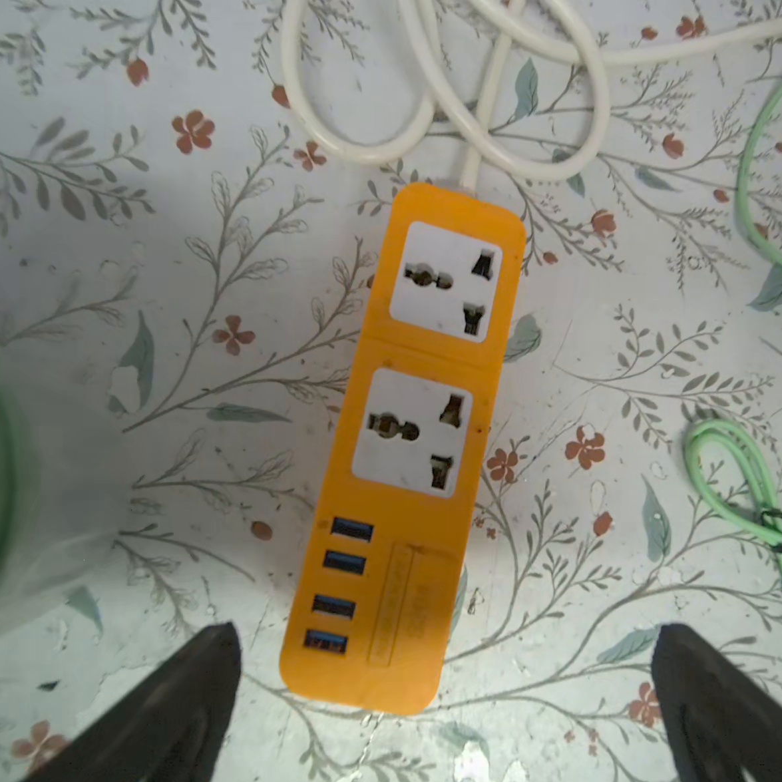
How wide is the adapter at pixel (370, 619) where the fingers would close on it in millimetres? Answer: roughly 45 mm
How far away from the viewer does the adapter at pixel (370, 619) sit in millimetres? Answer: roughly 131 mm
